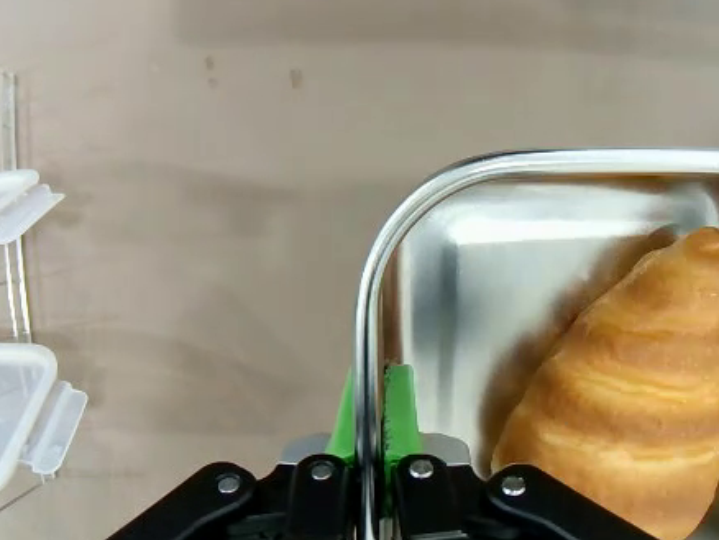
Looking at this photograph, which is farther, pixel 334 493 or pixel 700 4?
pixel 700 4

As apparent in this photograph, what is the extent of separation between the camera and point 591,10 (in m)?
0.36

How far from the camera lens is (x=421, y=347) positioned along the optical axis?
0.574ft

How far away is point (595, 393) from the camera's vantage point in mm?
146

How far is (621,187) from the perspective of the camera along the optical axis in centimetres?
16.2

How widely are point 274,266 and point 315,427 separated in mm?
109

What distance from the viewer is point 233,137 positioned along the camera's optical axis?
1.207 ft

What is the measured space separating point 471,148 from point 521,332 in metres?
0.22

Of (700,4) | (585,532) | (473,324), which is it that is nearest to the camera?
(585,532)

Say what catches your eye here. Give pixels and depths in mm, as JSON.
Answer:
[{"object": "bread", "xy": [637, 394], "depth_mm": 143}]

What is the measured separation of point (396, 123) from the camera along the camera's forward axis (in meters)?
0.37

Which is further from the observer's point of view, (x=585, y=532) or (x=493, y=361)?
(x=493, y=361)

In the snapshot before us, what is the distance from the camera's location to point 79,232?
0.37 m

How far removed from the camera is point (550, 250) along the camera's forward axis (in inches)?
6.62

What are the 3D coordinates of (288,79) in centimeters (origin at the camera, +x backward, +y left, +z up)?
(-36.5, 4.6, 12.1)

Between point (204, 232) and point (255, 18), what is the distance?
0.472 feet

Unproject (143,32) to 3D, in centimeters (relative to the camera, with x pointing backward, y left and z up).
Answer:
(-36.3, 14.7, 16.0)

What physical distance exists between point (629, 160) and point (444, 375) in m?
0.09
